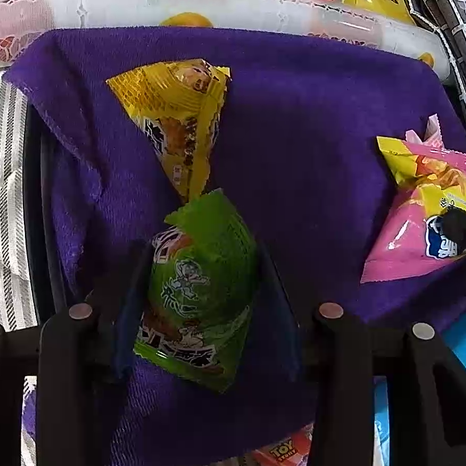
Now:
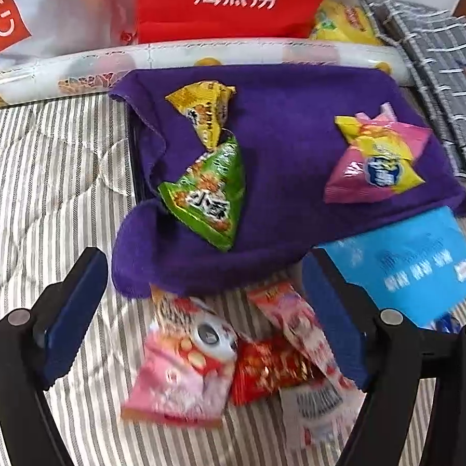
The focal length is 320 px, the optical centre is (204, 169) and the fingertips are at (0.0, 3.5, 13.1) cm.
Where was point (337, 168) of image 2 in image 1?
[385, 232]
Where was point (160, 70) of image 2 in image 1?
[99, 31]
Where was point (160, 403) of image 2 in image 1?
out of view
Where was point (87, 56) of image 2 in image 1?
out of view
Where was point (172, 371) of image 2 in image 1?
out of view
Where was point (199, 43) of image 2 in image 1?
out of view
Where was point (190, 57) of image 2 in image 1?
[157, 10]
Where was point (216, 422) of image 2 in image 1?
out of view
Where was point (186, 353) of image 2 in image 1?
out of view
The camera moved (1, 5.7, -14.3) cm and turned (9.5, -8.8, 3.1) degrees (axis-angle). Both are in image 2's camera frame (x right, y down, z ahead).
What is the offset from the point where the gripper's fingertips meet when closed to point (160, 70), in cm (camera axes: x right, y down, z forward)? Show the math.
In image 1: (99, 31)
Lens distortion: too large to triangulate
Estimated depth: about 31.5 cm
Right of the camera: about -4.5 cm
Down from the camera: about -10.2 cm
From the fingertips = (right, down, depth) - fingertips = (-4.5, -10.2, 31.5) - (0.0, 3.5, 13.1) = (-4.5, -13.7, 18.4) cm
Between the fingers? no
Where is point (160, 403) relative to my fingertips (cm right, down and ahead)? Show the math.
In image 1: out of view, so can't triangulate
Estimated depth: about 14.1 cm
Right of the camera: about -2.5 cm
Down from the camera: about 12.9 cm
From the fingertips = (right, down, depth) - fingertips = (-2.5, 12.9, 14.1) - (0.0, 3.5, 13.1) = (-2.5, 9.4, 1.0) cm
Between the fingers? no
